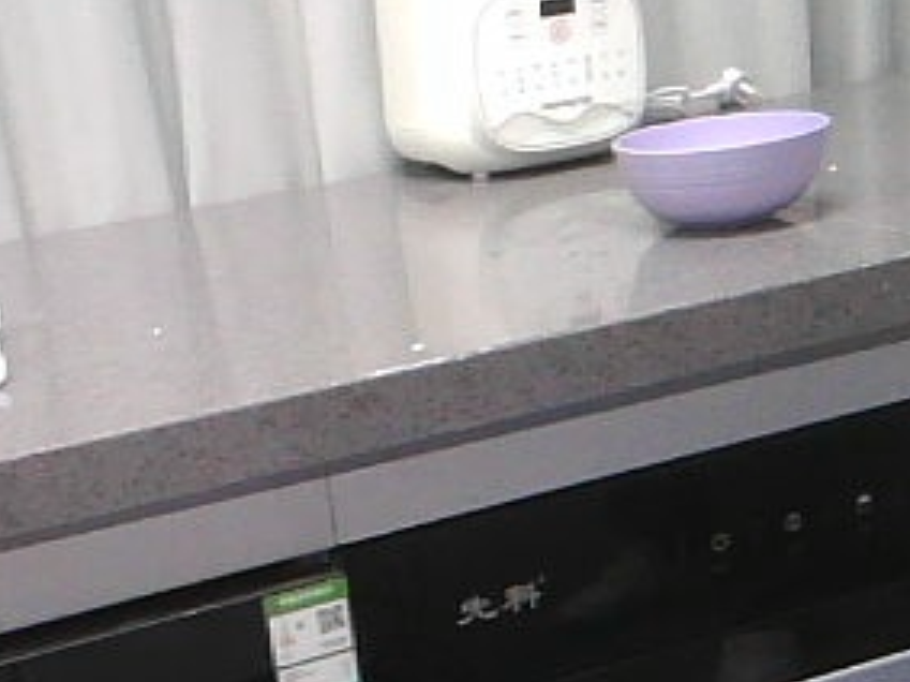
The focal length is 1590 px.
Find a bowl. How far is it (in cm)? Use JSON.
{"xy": [712, 172], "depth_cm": 96.4}
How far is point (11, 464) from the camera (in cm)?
75.6
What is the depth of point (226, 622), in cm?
81.1
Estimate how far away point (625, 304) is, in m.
0.871
